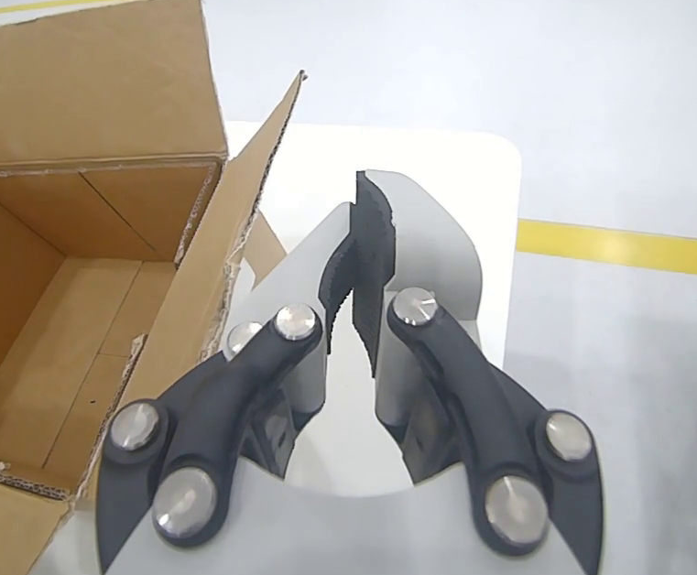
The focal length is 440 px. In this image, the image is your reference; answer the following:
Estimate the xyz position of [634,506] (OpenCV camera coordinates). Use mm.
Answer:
(518, 402, 833)

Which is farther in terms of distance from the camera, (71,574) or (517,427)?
(71,574)

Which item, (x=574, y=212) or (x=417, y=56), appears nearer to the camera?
(x=574, y=212)

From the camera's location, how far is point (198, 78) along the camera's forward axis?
0.31 m

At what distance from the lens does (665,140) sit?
1187mm

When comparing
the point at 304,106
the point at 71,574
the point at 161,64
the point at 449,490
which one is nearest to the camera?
the point at 449,490

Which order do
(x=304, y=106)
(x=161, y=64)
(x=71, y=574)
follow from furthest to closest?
(x=304, y=106), (x=71, y=574), (x=161, y=64)

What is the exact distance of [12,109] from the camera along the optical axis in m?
0.37

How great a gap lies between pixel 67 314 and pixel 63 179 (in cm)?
17.2

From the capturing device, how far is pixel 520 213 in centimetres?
117.0

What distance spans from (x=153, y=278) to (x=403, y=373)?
18.64 inches

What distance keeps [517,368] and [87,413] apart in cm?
82.8

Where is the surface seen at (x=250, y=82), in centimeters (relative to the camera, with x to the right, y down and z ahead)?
(-42.3, -84.7, 172.7)

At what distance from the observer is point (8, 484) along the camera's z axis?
0.26 m

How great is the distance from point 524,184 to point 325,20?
129.2 centimetres

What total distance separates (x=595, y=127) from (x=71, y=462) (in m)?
1.46

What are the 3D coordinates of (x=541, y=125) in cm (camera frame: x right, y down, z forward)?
(61.0, -50.8, 130.8)

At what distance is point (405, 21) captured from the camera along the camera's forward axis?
5.685ft

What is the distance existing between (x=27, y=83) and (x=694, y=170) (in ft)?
4.82

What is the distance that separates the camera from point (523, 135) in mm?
1303

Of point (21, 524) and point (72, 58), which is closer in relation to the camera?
point (21, 524)

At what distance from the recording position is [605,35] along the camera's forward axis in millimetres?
1448

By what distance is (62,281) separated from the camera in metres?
0.52
